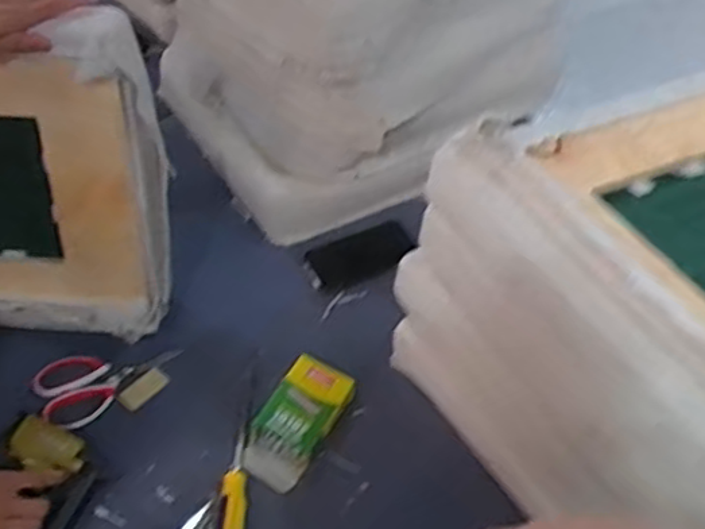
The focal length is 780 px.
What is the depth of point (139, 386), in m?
1.006
